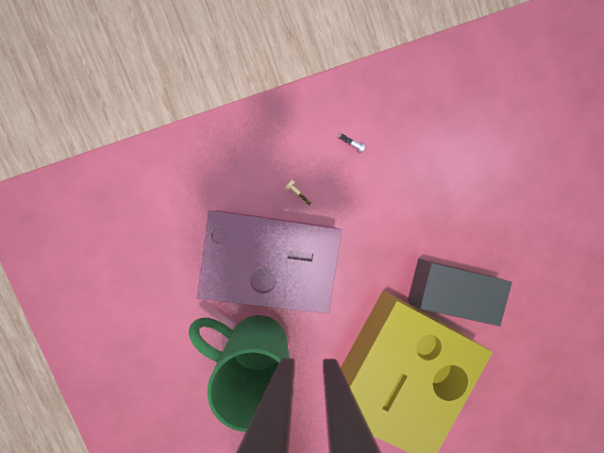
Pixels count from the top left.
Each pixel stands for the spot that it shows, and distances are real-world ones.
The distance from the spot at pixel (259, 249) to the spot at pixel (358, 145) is 168mm.
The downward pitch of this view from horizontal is 84°.
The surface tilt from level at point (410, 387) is 0°.
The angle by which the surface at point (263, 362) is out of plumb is 89°.
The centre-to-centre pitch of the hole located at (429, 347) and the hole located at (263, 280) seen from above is 202mm.
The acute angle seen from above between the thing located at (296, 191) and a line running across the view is 42°.
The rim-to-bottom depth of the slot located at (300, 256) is 9mm.
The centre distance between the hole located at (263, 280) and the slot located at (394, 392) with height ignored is 197mm.
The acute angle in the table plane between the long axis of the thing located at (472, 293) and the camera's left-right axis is 14°.
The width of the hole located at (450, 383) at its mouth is 43mm.
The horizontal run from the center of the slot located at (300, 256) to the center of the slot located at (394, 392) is 191mm.
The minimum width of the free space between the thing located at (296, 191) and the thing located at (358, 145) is 73mm.
